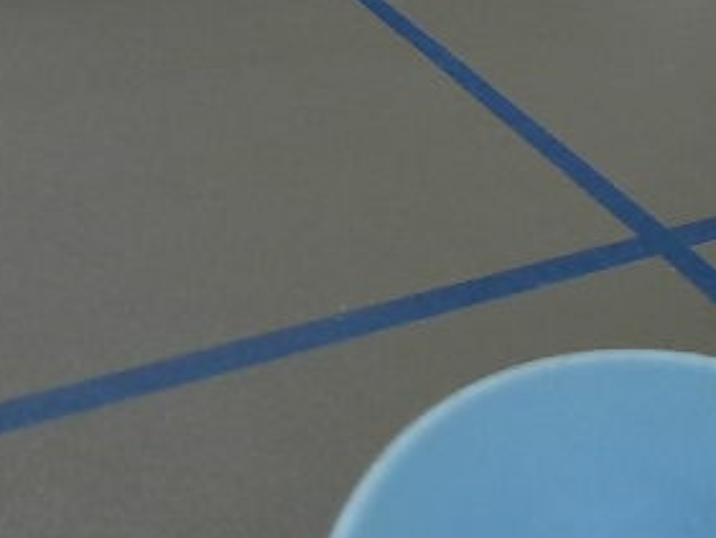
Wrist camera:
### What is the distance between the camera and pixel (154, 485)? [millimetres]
about 249 mm

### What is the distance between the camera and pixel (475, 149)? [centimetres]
about 37.4 cm

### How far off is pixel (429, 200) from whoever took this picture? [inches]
about 13.7 in

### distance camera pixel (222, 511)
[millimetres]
about 242 mm

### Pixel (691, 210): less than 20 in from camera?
yep

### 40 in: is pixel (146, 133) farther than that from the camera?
nope

